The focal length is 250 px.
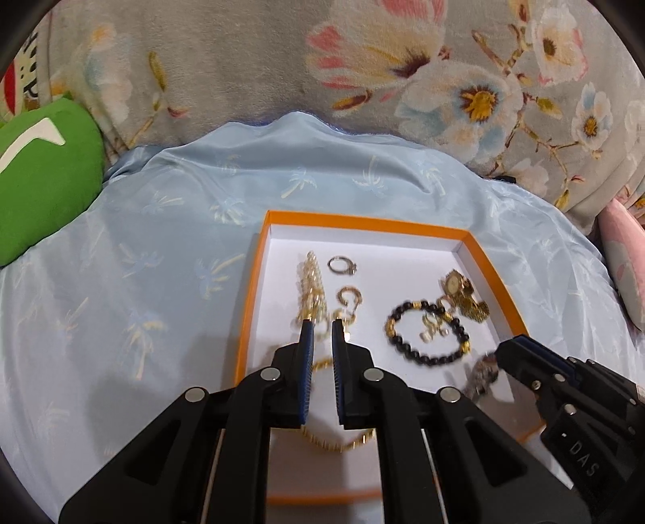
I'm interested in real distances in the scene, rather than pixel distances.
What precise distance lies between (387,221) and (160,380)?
22.1 centimetres

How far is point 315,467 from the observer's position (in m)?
0.099

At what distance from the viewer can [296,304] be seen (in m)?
0.179

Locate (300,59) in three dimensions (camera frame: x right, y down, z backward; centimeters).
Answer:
(-2.9, -26.2, -24.3)

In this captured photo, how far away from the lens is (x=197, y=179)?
0.880 ft

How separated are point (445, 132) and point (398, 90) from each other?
0.102m

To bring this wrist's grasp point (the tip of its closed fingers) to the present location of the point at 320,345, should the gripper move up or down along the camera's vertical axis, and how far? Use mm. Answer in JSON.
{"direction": "down", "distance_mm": 20}

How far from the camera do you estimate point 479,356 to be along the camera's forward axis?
0.159 m

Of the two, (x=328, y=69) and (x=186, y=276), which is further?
(x=328, y=69)

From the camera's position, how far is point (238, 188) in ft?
0.888

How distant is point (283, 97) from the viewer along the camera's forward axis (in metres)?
0.291

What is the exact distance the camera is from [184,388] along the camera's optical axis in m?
0.120

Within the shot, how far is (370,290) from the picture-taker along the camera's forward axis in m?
0.197

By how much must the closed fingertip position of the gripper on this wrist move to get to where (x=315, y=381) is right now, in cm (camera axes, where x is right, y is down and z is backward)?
(-0.4, 3.8, -0.9)

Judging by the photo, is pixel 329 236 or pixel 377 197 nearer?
pixel 329 236

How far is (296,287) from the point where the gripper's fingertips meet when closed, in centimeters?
6.4

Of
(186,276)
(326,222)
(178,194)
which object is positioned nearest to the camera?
(186,276)

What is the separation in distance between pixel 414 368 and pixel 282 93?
35.5 centimetres

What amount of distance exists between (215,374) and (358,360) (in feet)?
0.319

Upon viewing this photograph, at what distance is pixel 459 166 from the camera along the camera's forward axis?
0.298 meters

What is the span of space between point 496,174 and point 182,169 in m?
0.541

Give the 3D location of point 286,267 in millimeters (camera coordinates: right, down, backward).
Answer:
(-30, 4, -204)

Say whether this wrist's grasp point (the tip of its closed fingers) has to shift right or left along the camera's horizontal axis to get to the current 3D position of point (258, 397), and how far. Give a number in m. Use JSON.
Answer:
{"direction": "left", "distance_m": 0.019}

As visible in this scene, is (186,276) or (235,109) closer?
(186,276)

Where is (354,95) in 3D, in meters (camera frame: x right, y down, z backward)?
(0.044, -0.229, -0.286)

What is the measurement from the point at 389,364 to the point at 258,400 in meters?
0.113

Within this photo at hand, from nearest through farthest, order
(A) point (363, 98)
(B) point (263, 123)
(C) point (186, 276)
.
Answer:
(C) point (186, 276)
(A) point (363, 98)
(B) point (263, 123)
